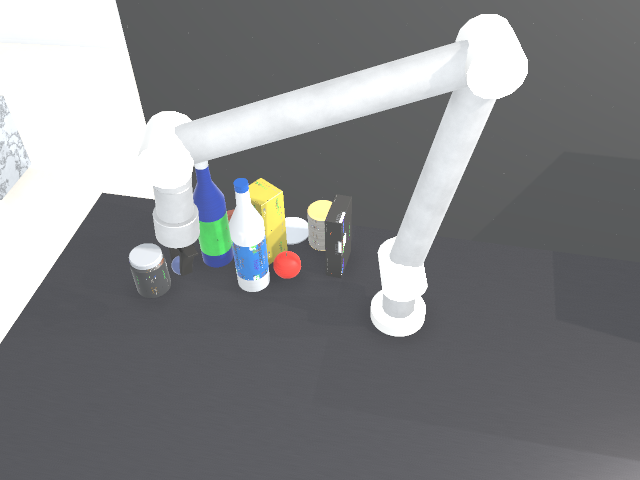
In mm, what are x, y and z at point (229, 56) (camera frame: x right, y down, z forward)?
(-249, -505, 1813)

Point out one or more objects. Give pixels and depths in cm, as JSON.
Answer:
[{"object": "coaster", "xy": [296, 230], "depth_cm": 168.1}]

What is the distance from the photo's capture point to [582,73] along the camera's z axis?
1.636 meters

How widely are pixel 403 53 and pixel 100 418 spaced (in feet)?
3.704

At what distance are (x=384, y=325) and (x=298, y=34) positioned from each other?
805 mm

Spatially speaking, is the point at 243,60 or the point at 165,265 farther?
the point at 243,60

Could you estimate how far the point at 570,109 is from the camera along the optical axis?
5.614 feet

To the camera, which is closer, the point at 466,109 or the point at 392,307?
the point at 466,109

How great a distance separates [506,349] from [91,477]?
87.1 cm

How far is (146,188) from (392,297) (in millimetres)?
2024

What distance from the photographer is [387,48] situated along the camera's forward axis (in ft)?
5.572

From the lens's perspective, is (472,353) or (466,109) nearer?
(466,109)

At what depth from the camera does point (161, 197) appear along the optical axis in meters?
1.178

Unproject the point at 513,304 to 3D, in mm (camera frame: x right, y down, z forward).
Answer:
(441, 147, 1500)

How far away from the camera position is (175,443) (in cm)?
127.2

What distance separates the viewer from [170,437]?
1281mm

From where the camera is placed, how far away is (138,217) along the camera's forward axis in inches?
68.26

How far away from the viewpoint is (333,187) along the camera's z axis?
2066 millimetres
